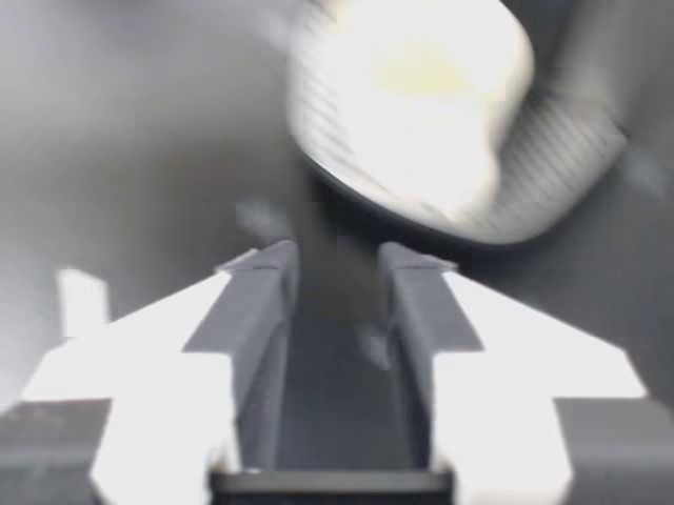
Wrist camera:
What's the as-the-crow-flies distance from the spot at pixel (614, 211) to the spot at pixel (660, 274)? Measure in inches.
1.8
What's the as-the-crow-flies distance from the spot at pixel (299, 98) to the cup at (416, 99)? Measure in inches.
3.3
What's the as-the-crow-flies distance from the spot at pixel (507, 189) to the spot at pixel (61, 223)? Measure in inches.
10.5
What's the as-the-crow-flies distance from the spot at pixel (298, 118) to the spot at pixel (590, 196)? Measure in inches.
7.5
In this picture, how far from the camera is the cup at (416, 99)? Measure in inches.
16.1
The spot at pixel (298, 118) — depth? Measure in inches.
17.3
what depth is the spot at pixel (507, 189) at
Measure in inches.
14.9
